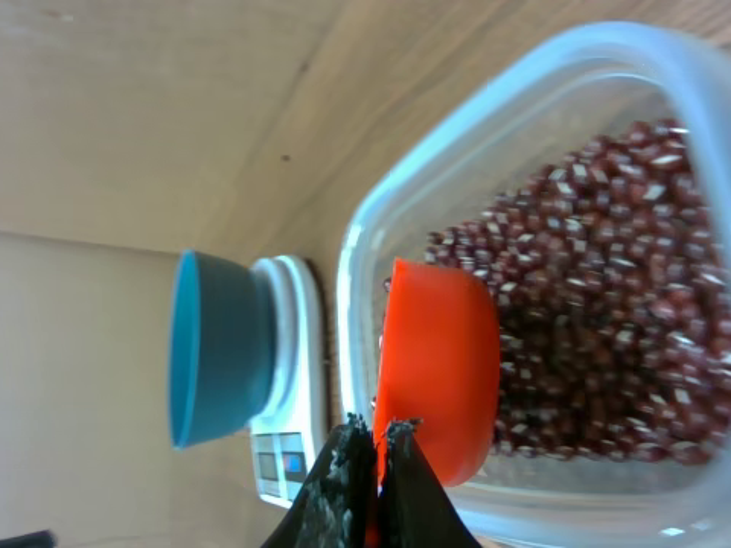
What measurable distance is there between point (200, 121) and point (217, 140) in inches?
1.93

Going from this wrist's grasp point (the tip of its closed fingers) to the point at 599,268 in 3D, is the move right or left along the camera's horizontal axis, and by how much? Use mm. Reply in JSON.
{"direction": "right", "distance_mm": 68}

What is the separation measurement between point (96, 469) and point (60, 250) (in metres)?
0.473

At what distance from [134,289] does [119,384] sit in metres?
0.211

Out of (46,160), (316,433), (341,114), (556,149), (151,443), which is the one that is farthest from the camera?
(151,443)

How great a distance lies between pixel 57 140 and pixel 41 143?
0.027 m

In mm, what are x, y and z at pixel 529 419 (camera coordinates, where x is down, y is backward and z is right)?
(52, -175, 59)

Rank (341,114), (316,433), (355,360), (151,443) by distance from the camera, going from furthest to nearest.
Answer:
(151,443) → (341,114) → (316,433) → (355,360)

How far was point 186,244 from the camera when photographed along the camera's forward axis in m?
1.113

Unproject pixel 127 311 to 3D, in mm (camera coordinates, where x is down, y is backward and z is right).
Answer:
(84, -1137, -537)

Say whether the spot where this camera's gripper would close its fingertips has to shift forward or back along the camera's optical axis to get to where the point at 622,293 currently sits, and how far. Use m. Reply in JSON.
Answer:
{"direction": "forward", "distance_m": 0.049}

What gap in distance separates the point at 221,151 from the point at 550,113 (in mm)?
653

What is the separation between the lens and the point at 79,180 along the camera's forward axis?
79.8 cm

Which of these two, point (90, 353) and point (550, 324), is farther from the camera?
point (90, 353)

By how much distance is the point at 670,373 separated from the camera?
130 mm

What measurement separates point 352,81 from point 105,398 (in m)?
0.978

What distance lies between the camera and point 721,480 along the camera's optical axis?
79 millimetres

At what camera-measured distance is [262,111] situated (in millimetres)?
622

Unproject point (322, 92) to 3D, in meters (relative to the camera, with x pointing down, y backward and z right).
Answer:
(-0.175, -0.477, -0.041)

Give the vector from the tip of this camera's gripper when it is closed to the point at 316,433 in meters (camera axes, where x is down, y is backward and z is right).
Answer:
(0.086, -0.283, -0.041)

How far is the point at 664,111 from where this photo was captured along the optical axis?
0.125 meters

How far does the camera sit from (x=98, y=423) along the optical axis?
1.081 meters

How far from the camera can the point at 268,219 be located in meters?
0.604

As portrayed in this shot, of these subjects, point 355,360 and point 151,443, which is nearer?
point 355,360

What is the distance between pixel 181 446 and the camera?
0.383 m

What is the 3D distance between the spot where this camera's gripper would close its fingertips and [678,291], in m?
0.090

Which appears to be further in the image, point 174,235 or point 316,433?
point 174,235
